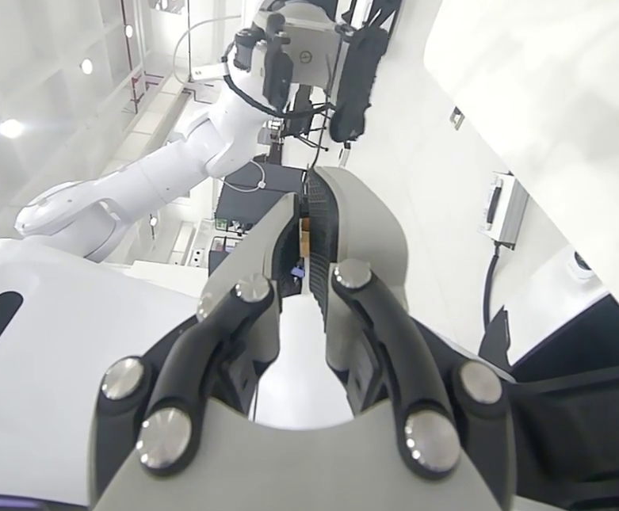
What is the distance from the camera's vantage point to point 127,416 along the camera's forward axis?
69 millimetres

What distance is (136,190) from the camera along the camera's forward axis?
1.825 ft

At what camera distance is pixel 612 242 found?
0.29 m

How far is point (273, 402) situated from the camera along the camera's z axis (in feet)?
1.21

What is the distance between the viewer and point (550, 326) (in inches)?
28.15

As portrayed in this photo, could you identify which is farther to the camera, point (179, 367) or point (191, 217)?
point (191, 217)

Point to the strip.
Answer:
[311,165]

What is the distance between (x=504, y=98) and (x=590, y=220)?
0.624 feet

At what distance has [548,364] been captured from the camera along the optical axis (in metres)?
0.72

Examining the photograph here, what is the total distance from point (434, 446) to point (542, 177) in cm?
37.9

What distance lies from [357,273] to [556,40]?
16.25 inches

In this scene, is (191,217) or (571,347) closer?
(571,347)

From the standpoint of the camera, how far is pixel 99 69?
5.55 m

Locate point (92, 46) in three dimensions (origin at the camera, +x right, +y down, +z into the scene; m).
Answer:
(-3.642, -3.496, 5.256)

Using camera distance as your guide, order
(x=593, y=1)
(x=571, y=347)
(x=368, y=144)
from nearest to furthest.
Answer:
(x=593, y=1), (x=571, y=347), (x=368, y=144)

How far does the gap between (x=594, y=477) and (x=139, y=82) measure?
8.20 meters

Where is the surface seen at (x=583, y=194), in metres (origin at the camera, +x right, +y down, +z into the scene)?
(0.242, -0.057, 0.311)

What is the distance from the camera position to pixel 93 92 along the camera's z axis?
18.300ft
